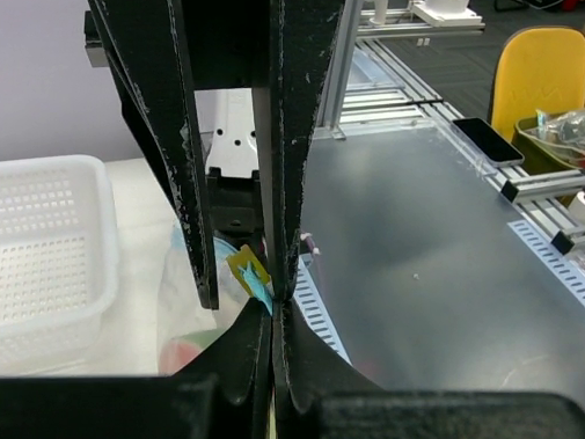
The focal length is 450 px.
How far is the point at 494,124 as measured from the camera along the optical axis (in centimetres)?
144.0

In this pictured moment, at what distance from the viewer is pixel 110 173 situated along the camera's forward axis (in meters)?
0.717

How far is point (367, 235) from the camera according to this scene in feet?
2.196

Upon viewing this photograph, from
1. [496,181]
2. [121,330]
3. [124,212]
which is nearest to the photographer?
[121,330]

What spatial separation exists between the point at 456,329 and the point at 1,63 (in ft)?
2.344

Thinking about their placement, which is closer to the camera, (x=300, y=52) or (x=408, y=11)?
(x=300, y=52)

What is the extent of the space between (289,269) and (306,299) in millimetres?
458

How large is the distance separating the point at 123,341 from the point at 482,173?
654 millimetres

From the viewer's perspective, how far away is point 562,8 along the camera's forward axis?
169.44 inches

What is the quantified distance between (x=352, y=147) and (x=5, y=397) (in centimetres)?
83.2

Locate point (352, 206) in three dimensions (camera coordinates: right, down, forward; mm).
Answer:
(93, -19, 714)

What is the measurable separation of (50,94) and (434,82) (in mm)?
2604

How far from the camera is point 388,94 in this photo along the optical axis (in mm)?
1006

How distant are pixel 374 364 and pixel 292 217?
43.8 cm

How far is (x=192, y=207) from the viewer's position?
4.38 inches

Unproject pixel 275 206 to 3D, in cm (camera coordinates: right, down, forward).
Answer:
(-0.5, -0.3, 11.6)

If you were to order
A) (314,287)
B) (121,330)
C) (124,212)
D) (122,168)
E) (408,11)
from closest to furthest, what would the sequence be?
(121,330) < (314,287) < (124,212) < (122,168) < (408,11)

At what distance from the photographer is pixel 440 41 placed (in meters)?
1.272

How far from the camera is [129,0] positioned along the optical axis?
0.095 m

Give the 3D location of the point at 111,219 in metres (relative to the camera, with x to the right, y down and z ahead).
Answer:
(-0.201, 0.000, 0.492)

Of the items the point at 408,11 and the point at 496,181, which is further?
the point at 408,11

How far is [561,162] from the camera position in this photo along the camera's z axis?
48.29 inches

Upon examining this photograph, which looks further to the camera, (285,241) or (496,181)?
(496,181)
